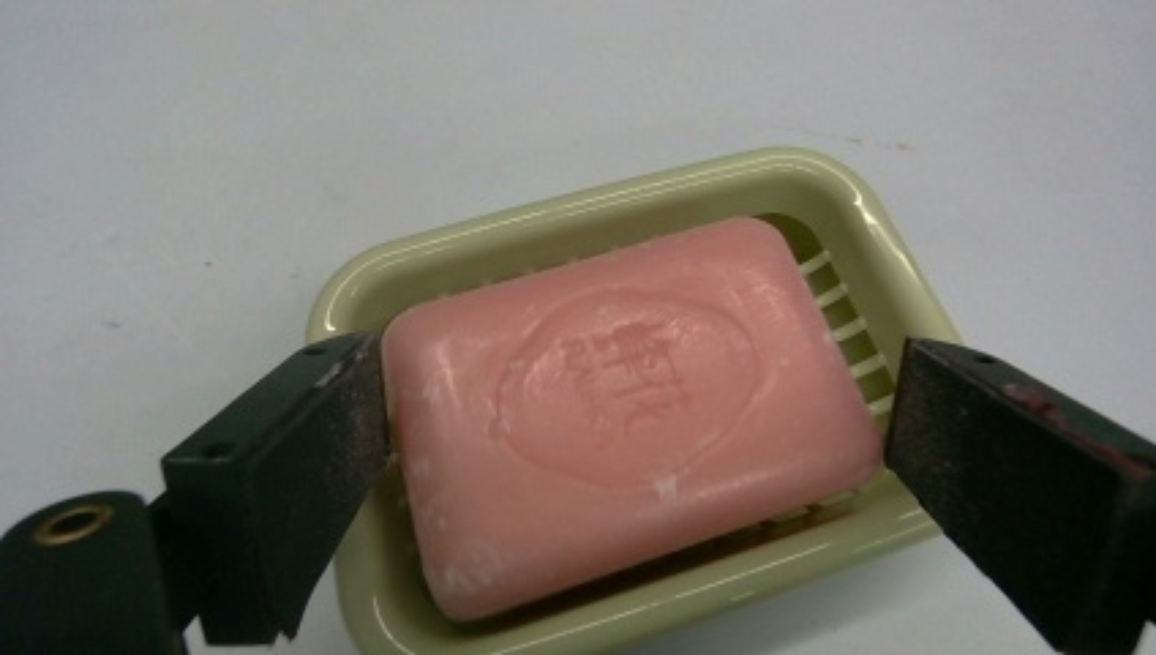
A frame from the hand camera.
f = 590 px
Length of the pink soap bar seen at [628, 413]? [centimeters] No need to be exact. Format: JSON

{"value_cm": 7}

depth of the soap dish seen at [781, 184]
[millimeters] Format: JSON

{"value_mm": 131}

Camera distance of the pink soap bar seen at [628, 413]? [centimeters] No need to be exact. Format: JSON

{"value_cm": 10}

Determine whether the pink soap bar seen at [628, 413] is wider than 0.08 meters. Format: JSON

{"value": false}

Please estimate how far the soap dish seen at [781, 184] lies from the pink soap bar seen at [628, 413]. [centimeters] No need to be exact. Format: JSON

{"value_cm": 7}

